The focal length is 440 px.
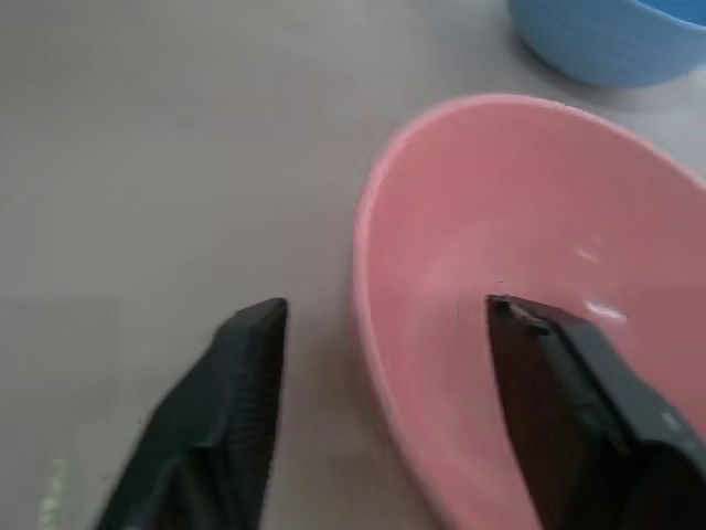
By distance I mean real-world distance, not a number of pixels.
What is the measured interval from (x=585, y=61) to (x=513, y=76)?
37 millimetres

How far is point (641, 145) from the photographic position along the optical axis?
14.8 cm

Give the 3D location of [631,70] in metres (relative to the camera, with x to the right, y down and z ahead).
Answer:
(0.143, -0.098, 0.216)

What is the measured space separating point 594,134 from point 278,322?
127mm

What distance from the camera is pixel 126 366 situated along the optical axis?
121 mm

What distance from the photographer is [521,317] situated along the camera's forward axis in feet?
0.280

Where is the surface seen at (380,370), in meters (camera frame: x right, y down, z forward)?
(0.007, 0.021, 0.087)

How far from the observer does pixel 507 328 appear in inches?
3.59

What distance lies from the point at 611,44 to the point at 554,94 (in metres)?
0.042

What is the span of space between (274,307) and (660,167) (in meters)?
0.142

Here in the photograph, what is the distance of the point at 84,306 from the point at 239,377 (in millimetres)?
85

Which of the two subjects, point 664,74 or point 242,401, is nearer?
point 242,401

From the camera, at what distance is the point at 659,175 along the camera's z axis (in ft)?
0.492

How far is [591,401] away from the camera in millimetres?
62

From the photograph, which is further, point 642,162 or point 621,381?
point 642,162

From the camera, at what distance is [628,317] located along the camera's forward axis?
0.162 meters

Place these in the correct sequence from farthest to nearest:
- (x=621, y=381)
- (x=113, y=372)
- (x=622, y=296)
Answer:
(x=622, y=296) → (x=113, y=372) → (x=621, y=381)

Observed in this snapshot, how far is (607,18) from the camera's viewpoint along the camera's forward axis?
0.194m

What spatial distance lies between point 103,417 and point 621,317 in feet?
0.578

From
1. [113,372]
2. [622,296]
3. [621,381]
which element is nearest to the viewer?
[621,381]

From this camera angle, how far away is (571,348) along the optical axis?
7.0 cm

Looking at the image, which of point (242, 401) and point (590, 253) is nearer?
point (242, 401)

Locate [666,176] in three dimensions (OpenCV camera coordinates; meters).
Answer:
(0.111, -0.031, 0.149)
